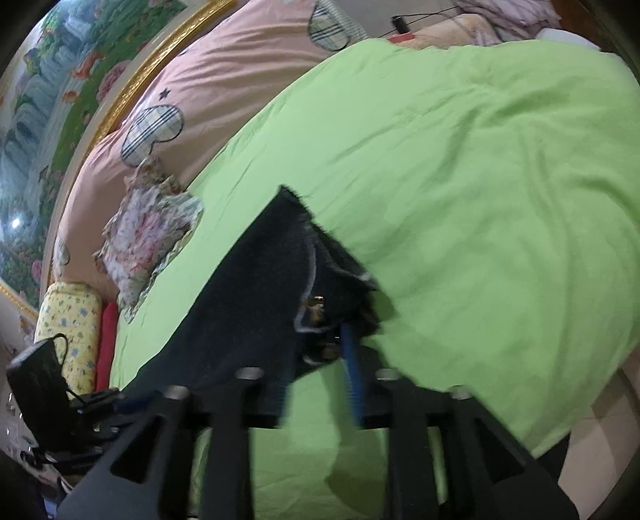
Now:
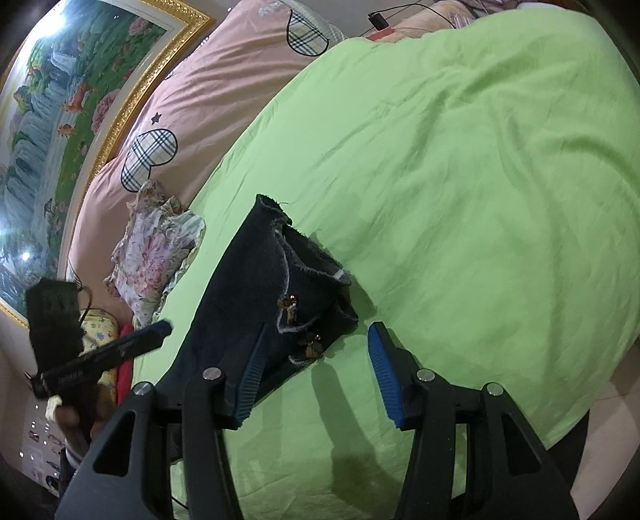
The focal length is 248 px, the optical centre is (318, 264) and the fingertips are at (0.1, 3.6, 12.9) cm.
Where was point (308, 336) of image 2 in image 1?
[328, 337]
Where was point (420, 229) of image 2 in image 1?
[448, 241]
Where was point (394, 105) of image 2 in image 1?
[420, 113]
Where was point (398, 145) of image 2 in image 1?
[427, 155]
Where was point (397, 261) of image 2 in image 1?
[423, 270]
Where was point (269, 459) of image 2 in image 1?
[275, 457]
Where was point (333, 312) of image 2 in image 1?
[357, 314]
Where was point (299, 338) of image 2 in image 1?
[319, 339]
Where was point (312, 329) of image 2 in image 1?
[335, 331]
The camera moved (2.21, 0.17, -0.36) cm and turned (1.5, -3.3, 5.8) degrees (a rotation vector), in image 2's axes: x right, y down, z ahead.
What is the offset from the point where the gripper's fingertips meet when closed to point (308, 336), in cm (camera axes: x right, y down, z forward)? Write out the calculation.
Match in image 1: (328, 337)
Lens distortion: small
Corrected for the turn = (328, 337) rotated by (-1.5, 3.3, -5.8) degrees = (350, 342)
Parallax in x = 350 - 308 = 42 px
Pixels from centre = 350 - 318 = 32 px
Depth = (focal length * move right - pixels from centre * move ahead) / parallax = (248 * 2.21 - 32 * (-0.36)) / 42 = (548.08 - (-11.52)) / 42 = 559.6 / 42 = 13.3 cm
Right of the camera ~ -0.6 cm
Down from the camera ~ 4.0 cm
Offset = (right, down, depth) - fingertips = (-0.6, 4.0, 13.3) - (0.1, 3.6, 12.9) = (-0.7, 0.4, 0.4) cm
Would the fingertips close on that exact spot? yes
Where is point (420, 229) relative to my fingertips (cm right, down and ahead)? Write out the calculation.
Match in image 1: (448, 241)
Lens distortion: too large to triangulate
Depth ~ 11.6 cm
Right of the camera ~ 5.2 cm
Down from the camera ~ -1.8 cm
Offset = (right, down, depth) - fingertips = (5.2, -1.8, 11.6) - (0.1, 3.6, 12.9) = (5.1, -5.4, -1.3) cm
Would the fingertips close on that exact spot? no
